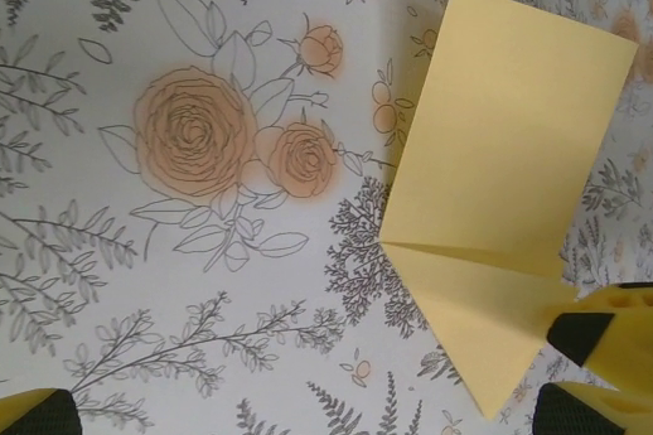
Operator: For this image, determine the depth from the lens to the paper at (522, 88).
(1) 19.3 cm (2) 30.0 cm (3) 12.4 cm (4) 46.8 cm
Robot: 1
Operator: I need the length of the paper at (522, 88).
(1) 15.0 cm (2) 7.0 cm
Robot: 1
